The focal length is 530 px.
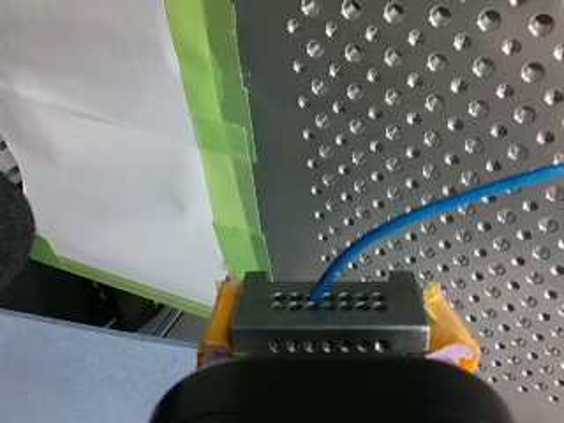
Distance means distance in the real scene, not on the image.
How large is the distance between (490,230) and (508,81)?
8.7 cm

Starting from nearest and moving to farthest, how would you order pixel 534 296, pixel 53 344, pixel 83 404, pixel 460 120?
pixel 460 120, pixel 534 296, pixel 53 344, pixel 83 404

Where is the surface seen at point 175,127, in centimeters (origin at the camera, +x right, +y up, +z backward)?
(-6.9, 5.4, -35.1)

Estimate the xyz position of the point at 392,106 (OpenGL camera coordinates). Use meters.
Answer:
(0.054, 0.052, -0.260)

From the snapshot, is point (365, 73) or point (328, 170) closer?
point (365, 73)

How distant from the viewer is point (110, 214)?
1.559 feet

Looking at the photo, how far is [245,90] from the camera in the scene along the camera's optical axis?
0.30 m

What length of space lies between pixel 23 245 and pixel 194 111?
0.32m

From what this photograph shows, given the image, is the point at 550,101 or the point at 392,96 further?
the point at 392,96

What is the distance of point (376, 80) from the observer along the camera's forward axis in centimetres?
25.5

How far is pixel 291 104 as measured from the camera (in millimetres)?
290

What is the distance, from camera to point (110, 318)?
998mm

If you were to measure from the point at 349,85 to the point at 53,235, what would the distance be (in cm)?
40.9

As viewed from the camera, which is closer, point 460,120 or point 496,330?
point 460,120

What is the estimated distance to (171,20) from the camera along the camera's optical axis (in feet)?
0.96

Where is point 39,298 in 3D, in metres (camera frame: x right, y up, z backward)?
(-0.368, -0.134, -0.838)

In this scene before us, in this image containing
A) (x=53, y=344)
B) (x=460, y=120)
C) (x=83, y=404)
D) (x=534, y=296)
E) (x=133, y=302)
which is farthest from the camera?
(x=133, y=302)

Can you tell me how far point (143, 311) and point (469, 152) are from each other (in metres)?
0.89

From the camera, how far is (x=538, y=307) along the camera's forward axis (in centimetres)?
29.8

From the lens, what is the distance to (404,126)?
10.36 inches

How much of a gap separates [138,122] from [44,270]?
1.832 feet

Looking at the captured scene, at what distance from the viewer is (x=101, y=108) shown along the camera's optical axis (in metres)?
0.39

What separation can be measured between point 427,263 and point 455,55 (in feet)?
0.44
